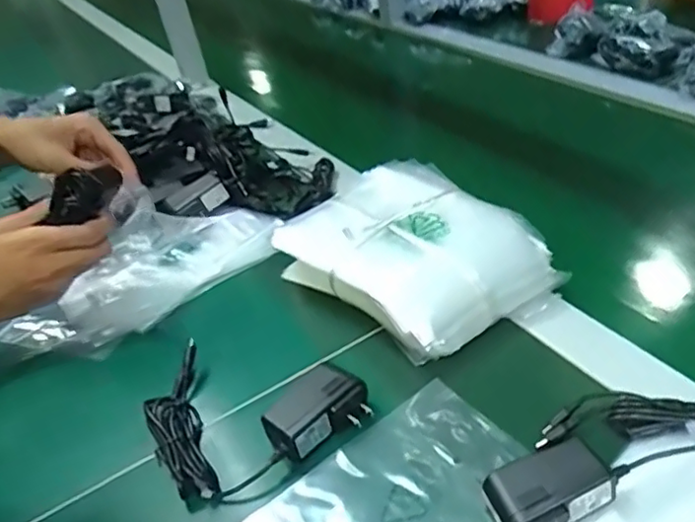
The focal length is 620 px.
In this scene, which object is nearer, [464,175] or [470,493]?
[470,493]

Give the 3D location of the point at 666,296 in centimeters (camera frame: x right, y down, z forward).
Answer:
(122.4, 13.7, 223.7)

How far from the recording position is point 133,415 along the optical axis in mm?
574

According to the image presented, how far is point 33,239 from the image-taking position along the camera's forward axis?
563 mm

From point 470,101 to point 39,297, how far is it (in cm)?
115.5

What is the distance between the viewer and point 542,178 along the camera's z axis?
1.716 m

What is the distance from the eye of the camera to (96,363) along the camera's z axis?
575 mm

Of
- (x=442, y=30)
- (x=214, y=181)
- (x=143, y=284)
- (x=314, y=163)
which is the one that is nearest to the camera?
(x=143, y=284)

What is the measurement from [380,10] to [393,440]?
113.0cm

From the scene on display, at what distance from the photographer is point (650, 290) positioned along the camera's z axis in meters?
2.245

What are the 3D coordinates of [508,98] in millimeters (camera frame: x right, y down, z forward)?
(401, -406, 1495)

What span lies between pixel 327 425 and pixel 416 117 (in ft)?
3.774

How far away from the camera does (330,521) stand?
0.400 meters

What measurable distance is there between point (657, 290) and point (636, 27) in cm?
150.6

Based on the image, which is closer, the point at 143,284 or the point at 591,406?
the point at 591,406

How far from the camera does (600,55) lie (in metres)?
0.949

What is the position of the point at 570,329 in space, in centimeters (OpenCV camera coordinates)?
(18.6, 5.7, 49.6)

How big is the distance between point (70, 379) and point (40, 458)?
0.228ft

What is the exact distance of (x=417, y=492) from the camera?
1.326 ft

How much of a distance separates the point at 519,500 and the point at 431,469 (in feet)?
0.248

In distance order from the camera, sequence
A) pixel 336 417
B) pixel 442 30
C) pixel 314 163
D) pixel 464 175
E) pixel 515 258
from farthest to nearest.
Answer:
pixel 464 175, pixel 442 30, pixel 314 163, pixel 515 258, pixel 336 417

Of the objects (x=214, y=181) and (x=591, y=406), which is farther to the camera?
(x=214, y=181)

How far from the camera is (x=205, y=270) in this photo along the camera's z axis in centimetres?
66.4
